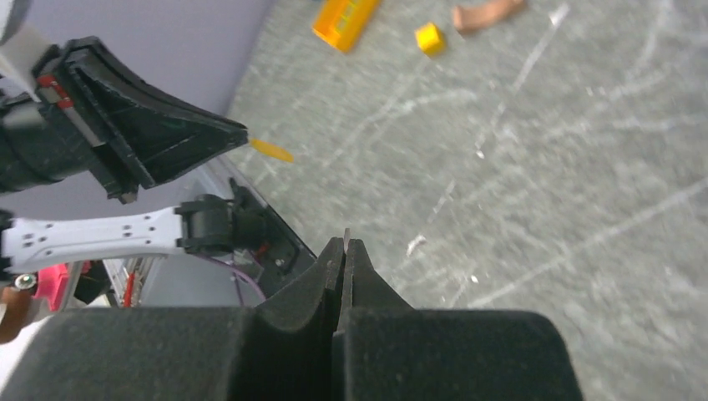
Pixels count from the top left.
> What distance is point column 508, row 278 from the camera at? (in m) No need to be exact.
About 0.39 m.
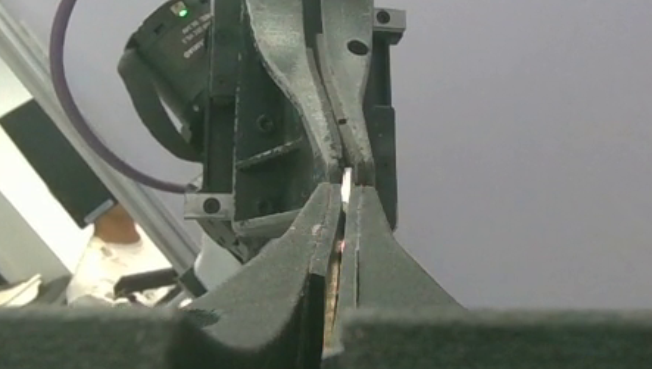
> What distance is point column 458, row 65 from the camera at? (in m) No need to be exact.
About 0.74 m.
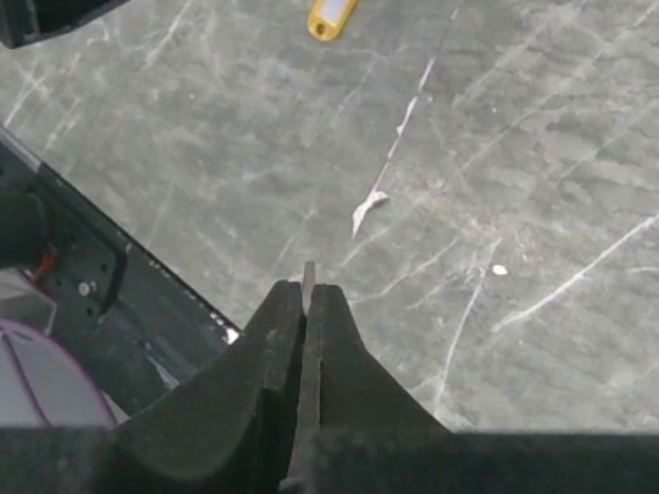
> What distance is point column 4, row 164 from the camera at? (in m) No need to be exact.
About 0.62 m.
